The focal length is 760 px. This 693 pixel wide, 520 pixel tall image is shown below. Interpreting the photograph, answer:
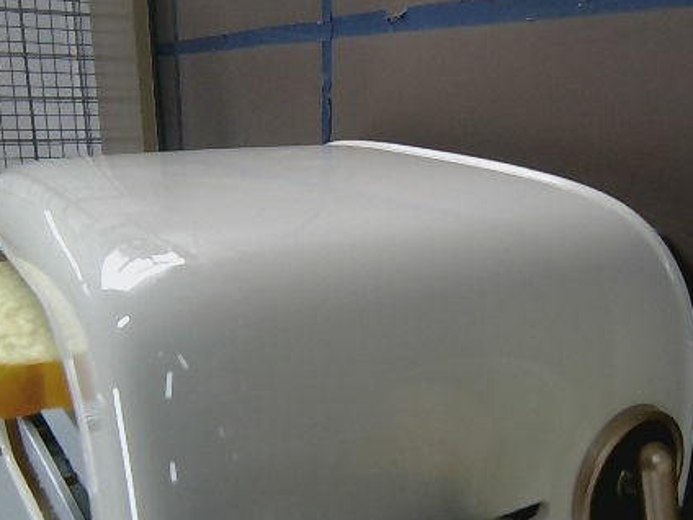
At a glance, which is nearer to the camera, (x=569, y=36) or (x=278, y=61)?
(x=569, y=36)

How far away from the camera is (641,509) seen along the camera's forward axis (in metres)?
0.185

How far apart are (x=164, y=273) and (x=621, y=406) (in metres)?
0.115

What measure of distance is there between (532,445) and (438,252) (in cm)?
5.0

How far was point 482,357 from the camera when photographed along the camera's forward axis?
0.540 ft

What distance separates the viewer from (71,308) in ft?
0.520

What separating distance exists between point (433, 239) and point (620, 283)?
5.3cm

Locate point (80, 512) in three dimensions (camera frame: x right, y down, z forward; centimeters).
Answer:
(-7.6, 7.3, 22.2)

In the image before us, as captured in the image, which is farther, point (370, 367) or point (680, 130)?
point (680, 130)

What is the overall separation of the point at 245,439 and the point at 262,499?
0.012 m

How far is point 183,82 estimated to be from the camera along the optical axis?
584 mm

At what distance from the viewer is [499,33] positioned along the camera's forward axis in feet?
0.893

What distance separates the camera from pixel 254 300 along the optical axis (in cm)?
15.0

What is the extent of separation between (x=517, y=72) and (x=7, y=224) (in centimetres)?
17.1

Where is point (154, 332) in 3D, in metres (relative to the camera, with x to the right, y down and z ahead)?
(-0.035, 0.013, 0.142)

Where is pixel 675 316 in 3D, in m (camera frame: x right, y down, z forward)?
(0.088, 0.015, 0.195)

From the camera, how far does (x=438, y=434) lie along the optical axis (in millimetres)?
159

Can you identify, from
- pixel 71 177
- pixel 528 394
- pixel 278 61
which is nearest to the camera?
pixel 528 394

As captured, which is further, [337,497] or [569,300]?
[569,300]

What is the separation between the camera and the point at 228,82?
1.664 feet

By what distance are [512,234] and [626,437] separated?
2.27 inches

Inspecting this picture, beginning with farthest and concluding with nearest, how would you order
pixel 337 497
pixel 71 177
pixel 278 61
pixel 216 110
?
pixel 216 110
pixel 278 61
pixel 71 177
pixel 337 497

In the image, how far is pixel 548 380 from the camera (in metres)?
0.173
